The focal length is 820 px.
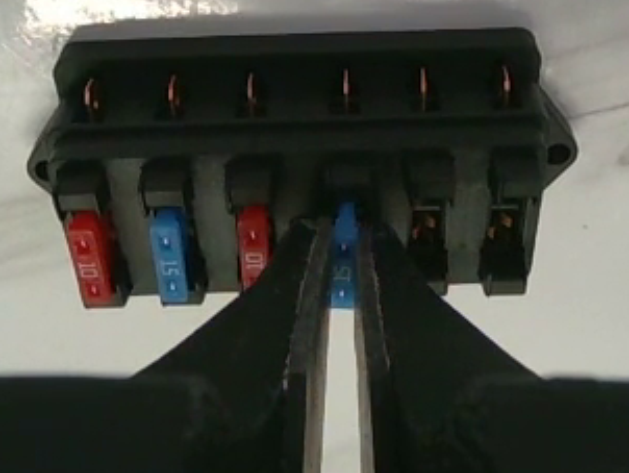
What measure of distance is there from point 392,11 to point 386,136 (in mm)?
27

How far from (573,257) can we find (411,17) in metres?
0.079

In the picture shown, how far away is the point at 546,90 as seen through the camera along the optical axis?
0.552ft

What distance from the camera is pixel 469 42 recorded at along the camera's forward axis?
0.154 m

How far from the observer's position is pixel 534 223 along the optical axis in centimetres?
15.7

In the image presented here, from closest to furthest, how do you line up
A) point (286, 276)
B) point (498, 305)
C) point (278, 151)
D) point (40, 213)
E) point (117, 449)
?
point (117, 449)
point (286, 276)
point (278, 151)
point (40, 213)
point (498, 305)

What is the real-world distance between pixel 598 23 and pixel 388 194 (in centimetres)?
5.6

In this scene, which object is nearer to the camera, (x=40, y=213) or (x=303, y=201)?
(x=303, y=201)

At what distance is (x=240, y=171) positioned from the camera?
14.6 cm

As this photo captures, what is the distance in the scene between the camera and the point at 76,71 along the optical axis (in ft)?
0.513

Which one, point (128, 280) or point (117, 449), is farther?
point (128, 280)

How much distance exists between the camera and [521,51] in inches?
6.02

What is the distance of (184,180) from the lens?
5.71 inches

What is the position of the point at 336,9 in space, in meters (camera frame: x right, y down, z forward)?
(0.004, -0.044, 0.156)

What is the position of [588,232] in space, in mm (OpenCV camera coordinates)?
(66, -1, 195)

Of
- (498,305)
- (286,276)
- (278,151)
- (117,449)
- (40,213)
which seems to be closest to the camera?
(117,449)

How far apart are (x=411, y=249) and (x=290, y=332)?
69 millimetres

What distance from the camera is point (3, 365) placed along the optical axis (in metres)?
0.228

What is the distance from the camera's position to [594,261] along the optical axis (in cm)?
20.2

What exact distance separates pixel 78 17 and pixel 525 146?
89 millimetres

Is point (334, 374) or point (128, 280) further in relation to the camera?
point (128, 280)

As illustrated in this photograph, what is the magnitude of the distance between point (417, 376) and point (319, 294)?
31mm

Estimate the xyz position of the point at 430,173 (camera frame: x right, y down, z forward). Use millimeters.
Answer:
(21, -11, 145)
